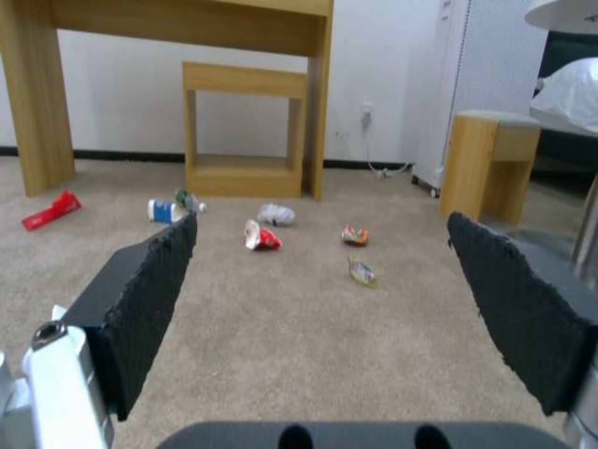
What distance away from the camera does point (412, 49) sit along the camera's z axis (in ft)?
6.922

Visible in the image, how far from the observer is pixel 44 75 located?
4.490 ft

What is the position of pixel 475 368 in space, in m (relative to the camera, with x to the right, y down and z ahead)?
(0.417, 0.256, 0.691)

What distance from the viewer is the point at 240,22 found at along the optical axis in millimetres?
1561

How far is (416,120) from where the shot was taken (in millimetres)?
2243

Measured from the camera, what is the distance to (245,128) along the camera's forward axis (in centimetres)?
200.4

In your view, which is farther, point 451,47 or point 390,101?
point 390,101

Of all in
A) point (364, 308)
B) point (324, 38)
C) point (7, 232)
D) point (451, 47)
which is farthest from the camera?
point (451, 47)

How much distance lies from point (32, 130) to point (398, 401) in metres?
1.640

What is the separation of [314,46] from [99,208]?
117.1 cm

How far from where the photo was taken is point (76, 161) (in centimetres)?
179.0

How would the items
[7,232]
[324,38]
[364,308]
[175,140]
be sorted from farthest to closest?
[175,140], [324,38], [7,232], [364,308]

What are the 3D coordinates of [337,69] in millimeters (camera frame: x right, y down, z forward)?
(270, -810, 2057)

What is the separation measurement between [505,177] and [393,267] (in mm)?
926

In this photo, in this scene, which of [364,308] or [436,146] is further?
[436,146]

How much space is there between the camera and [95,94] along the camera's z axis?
179.6cm

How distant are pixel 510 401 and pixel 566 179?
285.2 centimetres

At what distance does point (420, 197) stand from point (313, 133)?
0.730 m

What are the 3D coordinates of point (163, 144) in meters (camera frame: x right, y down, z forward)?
(-0.893, -0.394, 1.936)

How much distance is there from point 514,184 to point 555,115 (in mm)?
1069

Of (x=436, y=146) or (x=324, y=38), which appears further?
(x=436, y=146)

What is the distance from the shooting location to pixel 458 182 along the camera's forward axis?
1.454 m

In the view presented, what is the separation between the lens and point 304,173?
66.61 inches
